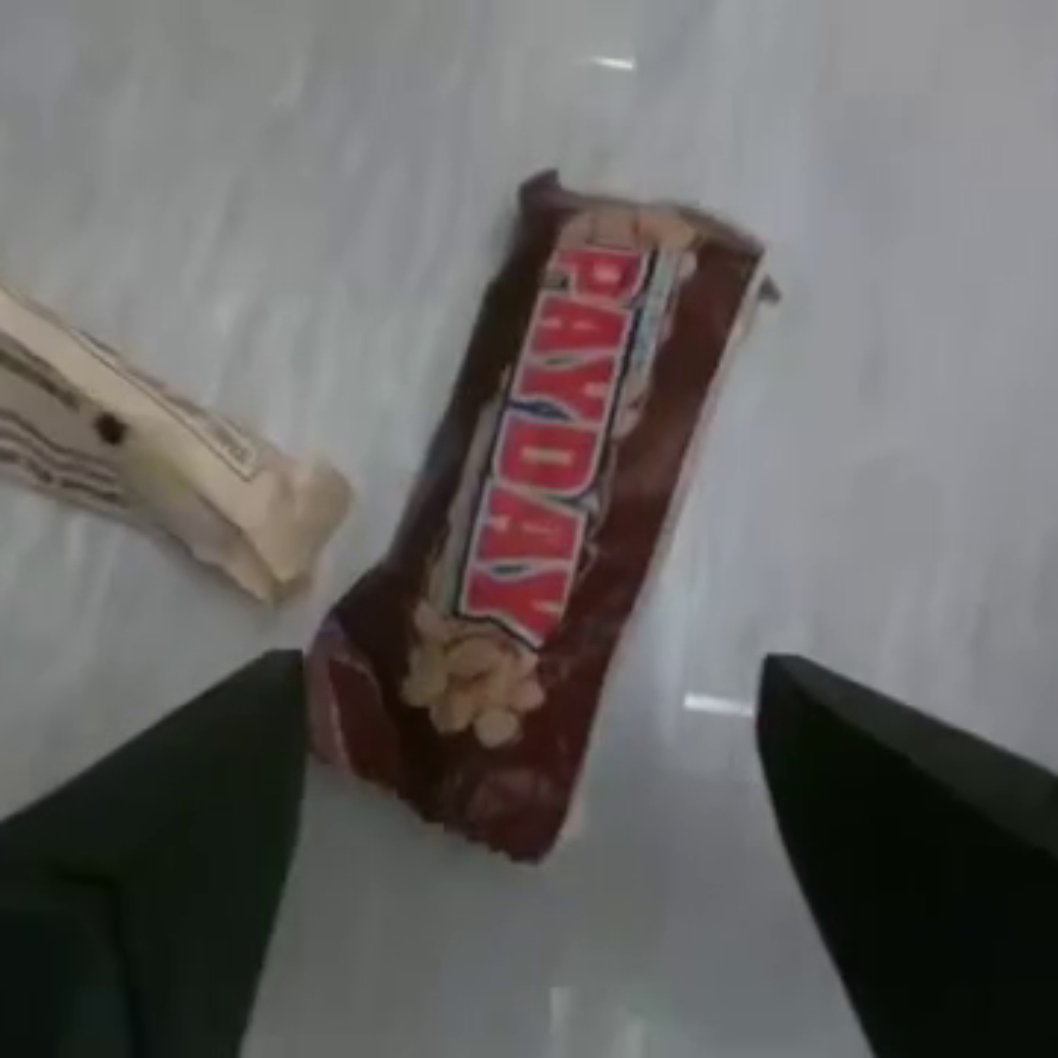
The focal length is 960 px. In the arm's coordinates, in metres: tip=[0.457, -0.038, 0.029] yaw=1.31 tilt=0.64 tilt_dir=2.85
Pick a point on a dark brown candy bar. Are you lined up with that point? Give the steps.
Dark brown candy bar: pixel (539, 630)
Going straight down, the gripper lands at: (534, 702)
Offset right in the picture ~ 0.001 m
Offset up in the picture ~ 0.009 m
Picture right, in the arm's axes = (cos(yaw), sin(yaw)) = (cos(1.31), sin(1.31)) = (0.258, 0.966)
Picture up, in the arm's axes = (-sin(yaw), cos(yaw)) = (-0.966, 0.258)
Move = offset right * picture right + offset up * picture up = 0.001 * (0.258, 0.966) + 0.009 * (-0.966, 0.258) = (-0.008, 0.003) m
New position = tip + move = (0.457, -0.038) + (-0.008, 0.003) = (0.449, -0.035) m
Distance to move = sqrt((-0.008)**2 + 0.003**2) = 0.009 m
Lined up (within 0.02 m)? 0.009 < 0.02, so yes
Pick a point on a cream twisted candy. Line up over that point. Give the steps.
Cream twisted candy: pixel (95, 442)
Going straight down, the gripper lands at: (534, 702)
Offset right in the picture ~ -0.057 m
Offset up in the picture ~ 0.035 m
Picture right, in the arm's axes = (cos(yaw), sin(yaw)) = (cos(1.31), sin(1.31)) = (0.258, 0.966)
Picture up, in the arm's axes = (-sin(yaw), cos(yaw)) = (-0.966, 0.258)
Move = offset right * picture right + offset up * picture up = -0.057 * (0.258, 0.966) + 0.035 * (-0.966, 0.258) = (-0.049, -0.046) m
New position = tip + move = (0.457, -0.038) + (-0.049, -0.046) = (0.408, -0.084) m
Distance to move = sqrt((-0.049)**2 + (-0.046)**2) = 0.067 m
Lined up before the move (within 0.02 m)? 0.067 >= 0.02, so no
